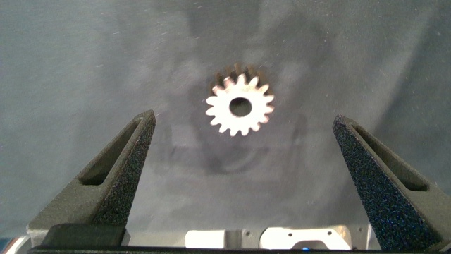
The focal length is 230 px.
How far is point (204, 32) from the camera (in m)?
0.139
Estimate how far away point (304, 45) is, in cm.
14.7
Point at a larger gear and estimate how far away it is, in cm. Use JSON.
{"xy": [242, 91], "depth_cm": 13.6}
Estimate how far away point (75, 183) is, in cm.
7.4
